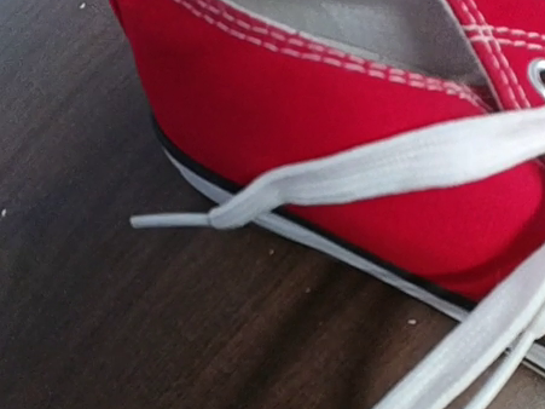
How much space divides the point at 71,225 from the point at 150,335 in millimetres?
54

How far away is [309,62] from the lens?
70 millimetres

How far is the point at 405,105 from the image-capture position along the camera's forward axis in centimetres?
6.6

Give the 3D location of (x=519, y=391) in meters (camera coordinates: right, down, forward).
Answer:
(0.065, 0.049, 0.086)

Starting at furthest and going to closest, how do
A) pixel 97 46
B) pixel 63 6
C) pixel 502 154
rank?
pixel 63 6, pixel 97 46, pixel 502 154

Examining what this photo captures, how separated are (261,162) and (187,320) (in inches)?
2.32

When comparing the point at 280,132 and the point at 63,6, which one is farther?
the point at 63,6

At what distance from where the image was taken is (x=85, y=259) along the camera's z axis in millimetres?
132

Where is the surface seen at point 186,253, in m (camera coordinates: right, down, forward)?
(-0.027, 0.015, 0.123)

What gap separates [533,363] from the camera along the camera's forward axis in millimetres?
81

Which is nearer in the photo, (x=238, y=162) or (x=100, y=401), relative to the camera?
(x=238, y=162)

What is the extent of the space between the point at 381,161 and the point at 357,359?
0.194 ft

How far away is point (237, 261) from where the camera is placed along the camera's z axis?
0.388ft

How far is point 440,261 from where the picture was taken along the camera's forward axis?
2.69 inches

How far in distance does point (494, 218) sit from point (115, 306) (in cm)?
11.2

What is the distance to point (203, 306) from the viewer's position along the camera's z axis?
0.115 m

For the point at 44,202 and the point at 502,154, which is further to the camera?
the point at 44,202

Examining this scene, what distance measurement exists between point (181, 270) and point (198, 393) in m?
0.037

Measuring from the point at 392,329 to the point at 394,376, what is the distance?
0.013 meters

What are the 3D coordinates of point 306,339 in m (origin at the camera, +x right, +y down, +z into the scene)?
(0.009, 0.036, 0.105)

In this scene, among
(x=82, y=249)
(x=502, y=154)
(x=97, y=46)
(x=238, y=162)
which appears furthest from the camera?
(x=97, y=46)

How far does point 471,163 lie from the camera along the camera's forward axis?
0.060 metres

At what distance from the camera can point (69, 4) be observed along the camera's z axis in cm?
20.3
